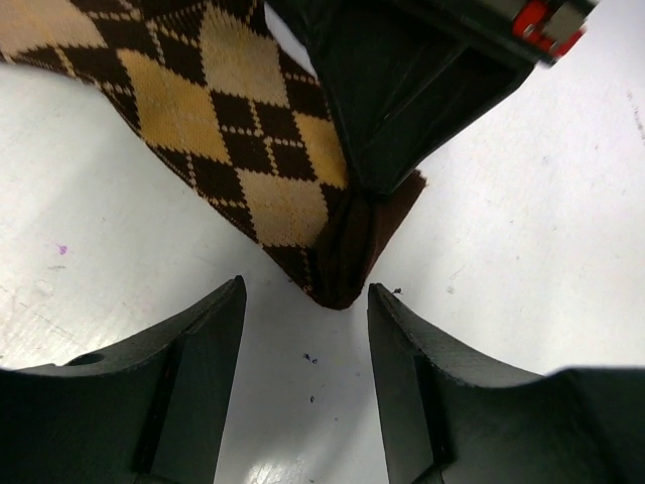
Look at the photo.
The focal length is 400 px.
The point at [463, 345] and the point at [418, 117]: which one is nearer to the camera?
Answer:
The point at [463, 345]
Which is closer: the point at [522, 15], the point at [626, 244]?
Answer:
The point at [522, 15]
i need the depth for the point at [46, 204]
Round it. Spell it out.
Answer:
Fifteen centimetres
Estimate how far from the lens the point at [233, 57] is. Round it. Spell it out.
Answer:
Seventeen centimetres
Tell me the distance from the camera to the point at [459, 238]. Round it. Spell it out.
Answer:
Twenty centimetres
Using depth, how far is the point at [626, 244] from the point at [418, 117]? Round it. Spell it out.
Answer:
Eighteen centimetres
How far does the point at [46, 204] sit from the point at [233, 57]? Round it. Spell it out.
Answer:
Nine centimetres
